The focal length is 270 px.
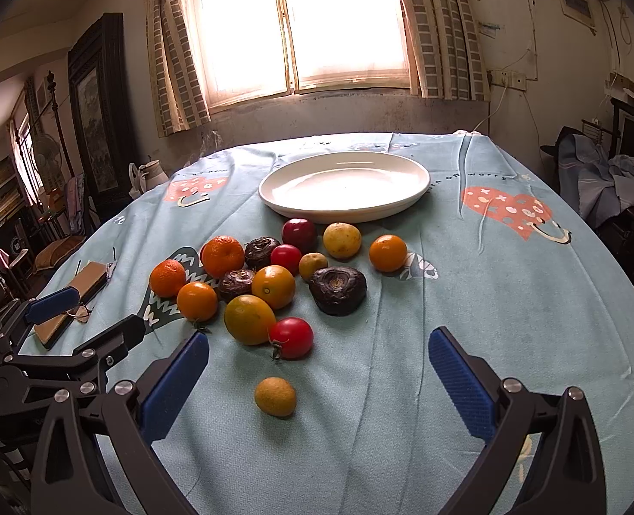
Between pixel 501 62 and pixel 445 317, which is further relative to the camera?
pixel 501 62

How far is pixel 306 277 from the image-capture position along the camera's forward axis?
0.25 meters

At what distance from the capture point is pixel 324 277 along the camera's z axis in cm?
22.6

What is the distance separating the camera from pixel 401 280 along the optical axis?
9.14 inches

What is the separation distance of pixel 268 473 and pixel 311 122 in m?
1.30

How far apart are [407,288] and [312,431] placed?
142mm

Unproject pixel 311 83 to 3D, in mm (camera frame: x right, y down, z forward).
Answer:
(-27, -817, 1052)

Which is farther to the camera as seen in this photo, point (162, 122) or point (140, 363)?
point (162, 122)

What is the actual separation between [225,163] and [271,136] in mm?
660

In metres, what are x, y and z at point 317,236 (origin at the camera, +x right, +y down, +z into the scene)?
(0.000, -0.023, 0.290)

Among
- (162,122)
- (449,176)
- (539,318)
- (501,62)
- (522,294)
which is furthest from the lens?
(162,122)

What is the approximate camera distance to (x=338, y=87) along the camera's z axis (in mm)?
1019

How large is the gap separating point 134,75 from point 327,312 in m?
1.91

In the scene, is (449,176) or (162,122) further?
(162,122)

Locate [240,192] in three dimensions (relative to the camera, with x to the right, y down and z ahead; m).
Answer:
(-0.140, -0.119, 0.462)

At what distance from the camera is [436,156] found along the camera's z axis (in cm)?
46.6

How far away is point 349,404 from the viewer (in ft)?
0.49

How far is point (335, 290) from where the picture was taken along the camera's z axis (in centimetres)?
21.4

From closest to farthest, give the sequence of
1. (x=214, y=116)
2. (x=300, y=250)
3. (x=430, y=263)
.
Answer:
(x=430, y=263), (x=300, y=250), (x=214, y=116)

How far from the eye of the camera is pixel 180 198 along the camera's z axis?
0.48 metres

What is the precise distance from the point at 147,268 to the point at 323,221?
0.25 m

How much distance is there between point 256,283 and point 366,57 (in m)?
1.20

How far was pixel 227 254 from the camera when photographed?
0.859 ft
